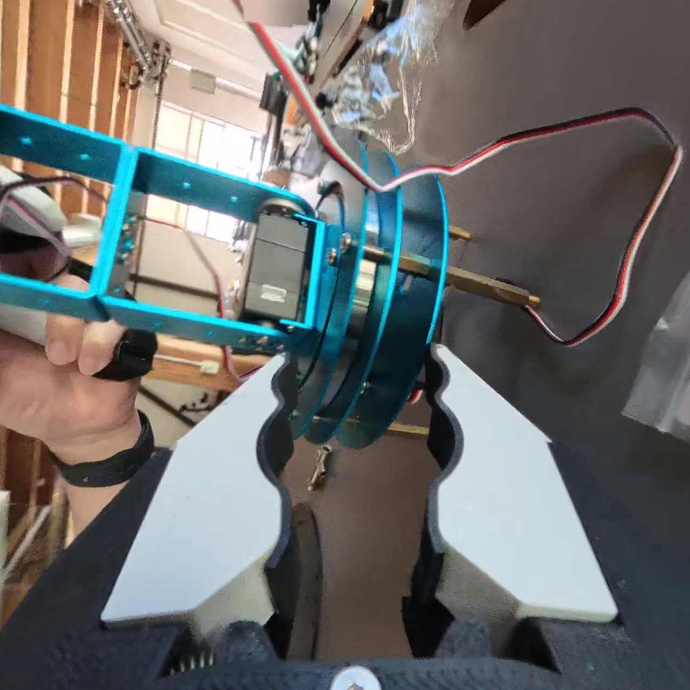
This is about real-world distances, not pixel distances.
Going straight from pixel (356, 439) to pixel (610, 53) covers 16.1 centimetres.
Going straight from pixel (509, 349) to pixel (638, 184) covers 6.7 centimetres.
Going straight from pixel (481, 266) to pixel (140, 195) covers 14.2 centimetres.
The range from the camera to pixel (509, 349) is 17.1 centimetres.
Looking at pixel (610, 53) and pixel (481, 266), the camera sits closer to pixel (610, 53).
From the camera's viewpoint, the closer of pixel (450, 159) and pixel (356, 439) is pixel (356, 439).
The estimated depth of pixel (140, 195) from the camera is 16.6 centimetres.
Seen from the camera, pixel (638, 184) lies at a depth of 13.2 centimetres.
